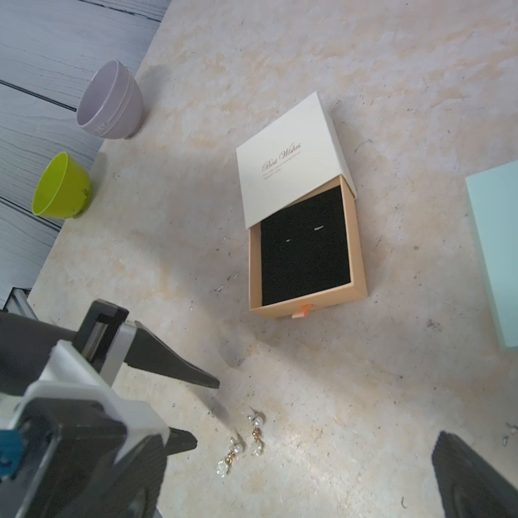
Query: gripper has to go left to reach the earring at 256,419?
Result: Yes.
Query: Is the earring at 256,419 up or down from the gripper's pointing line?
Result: Down.
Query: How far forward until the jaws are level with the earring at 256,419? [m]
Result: About 0.099 metres.
